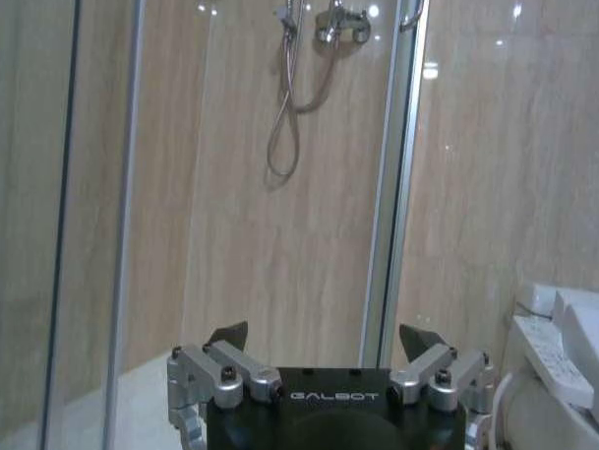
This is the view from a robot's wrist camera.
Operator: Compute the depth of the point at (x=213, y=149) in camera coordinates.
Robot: Approx. 129.8 centimeters
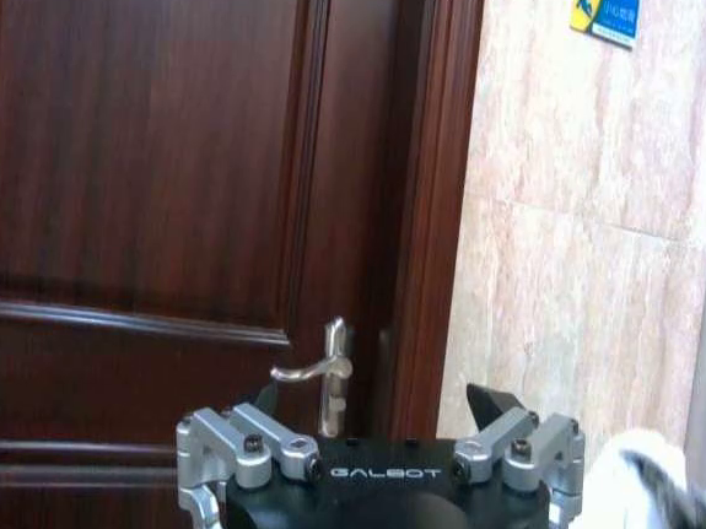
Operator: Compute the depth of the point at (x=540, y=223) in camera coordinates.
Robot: Approx. 58.6 centimeters
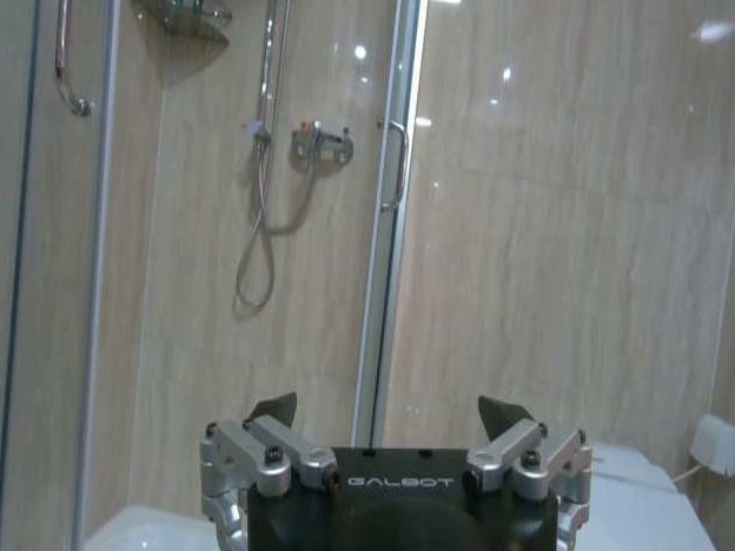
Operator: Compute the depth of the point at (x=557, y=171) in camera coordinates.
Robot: Approx. 125.7 centimeters
